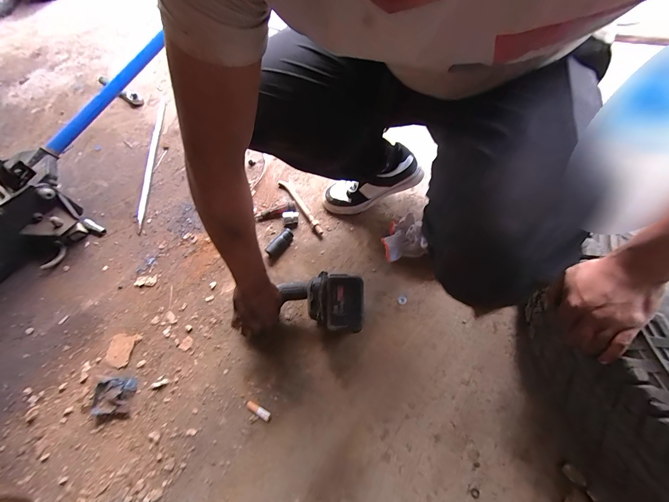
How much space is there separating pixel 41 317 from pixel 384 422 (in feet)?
2.652

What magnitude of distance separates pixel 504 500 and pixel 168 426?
1.984ft

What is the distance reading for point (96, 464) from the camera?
0.513 metres

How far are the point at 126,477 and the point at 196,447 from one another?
124mm

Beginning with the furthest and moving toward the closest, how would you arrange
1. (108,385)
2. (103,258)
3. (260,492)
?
(103,258) → (108,385) → (260,492)

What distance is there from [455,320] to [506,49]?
1.650ft

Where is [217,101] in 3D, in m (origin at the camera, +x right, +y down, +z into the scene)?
(-0.129, -0.164, 0.310)

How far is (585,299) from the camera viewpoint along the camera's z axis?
375 millimetres

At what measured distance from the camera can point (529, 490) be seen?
1.512 feet

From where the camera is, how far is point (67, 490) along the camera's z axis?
49.4cm

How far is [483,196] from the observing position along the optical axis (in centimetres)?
29.3

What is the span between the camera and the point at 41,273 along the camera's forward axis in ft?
2.327

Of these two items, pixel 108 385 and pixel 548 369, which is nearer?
pixel 548 369

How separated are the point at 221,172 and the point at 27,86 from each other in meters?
1.359

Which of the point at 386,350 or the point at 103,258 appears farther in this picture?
the point at 103,258

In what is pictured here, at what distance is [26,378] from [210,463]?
0.450 meters

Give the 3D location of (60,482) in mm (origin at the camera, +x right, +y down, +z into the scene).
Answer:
(-487, 411, 500)

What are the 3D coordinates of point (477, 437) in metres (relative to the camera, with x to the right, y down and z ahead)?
(0.257, 0.336, 0.506)

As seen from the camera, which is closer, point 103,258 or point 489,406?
point 489,406

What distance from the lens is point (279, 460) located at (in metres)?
0.508

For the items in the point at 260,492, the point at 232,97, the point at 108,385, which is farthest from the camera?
the point at 108,385

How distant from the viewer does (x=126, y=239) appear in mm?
758

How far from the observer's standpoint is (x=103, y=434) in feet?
1.763
